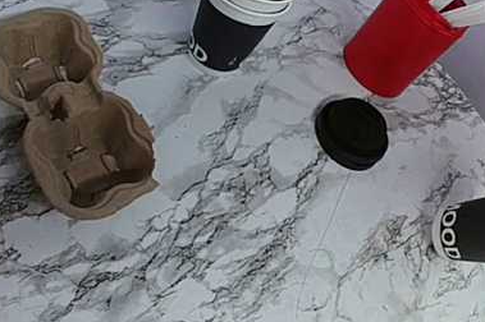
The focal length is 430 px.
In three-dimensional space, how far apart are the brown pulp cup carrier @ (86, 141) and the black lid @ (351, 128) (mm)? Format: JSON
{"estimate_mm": 281}

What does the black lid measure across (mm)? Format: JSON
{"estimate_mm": 82}

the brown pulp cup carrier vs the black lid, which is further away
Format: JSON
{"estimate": "black lid"}

